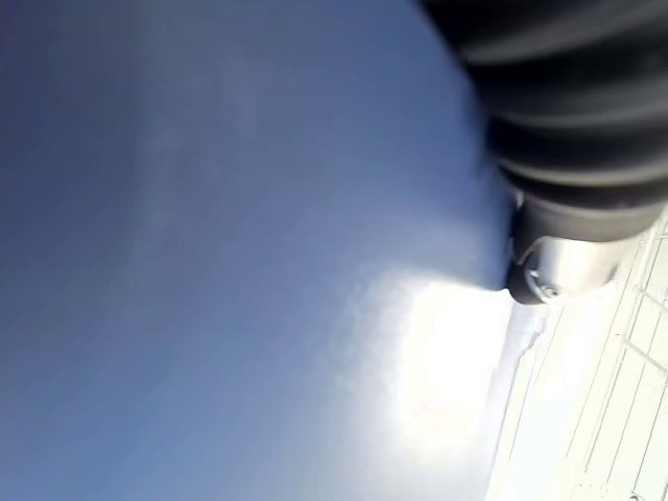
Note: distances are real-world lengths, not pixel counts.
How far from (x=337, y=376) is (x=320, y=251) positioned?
47 millimetres

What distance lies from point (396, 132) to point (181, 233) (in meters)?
0.072

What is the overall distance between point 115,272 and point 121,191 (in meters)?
0.045

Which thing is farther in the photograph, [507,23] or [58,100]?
[507,23]

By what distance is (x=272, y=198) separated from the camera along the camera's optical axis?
5.4 cm

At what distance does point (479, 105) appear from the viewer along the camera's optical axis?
0.289ft

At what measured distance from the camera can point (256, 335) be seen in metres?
0.084

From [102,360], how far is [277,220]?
4.3 cm

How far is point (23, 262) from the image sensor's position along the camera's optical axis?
71mm

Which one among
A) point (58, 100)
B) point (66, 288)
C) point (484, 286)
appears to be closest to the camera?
point (58, 100)

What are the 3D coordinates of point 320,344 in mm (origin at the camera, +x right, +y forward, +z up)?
(-7, 98, -26)

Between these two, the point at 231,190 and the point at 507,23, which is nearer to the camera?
the point at 231,190

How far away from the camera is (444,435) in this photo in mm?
147

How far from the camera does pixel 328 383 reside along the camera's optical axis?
0.392 feet

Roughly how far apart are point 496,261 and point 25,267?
131 millimetres

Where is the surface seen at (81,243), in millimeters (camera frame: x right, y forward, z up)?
(-64, 78, 4)

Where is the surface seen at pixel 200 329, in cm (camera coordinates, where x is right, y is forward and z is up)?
(-2.8, 6.3, -1.4)

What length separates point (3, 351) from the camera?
0.127ft

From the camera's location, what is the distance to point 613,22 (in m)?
0.087

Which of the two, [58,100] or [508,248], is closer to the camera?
[58,100]

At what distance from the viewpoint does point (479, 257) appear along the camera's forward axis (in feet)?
0.357

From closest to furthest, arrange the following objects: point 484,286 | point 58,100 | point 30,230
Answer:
point 58,100
point 30,230
point 484,286
